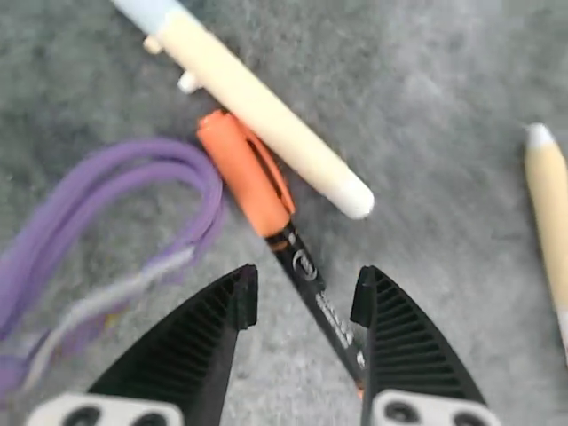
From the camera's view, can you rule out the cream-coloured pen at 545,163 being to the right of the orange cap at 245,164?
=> no
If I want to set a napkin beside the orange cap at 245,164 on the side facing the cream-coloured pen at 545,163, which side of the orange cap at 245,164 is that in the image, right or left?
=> right
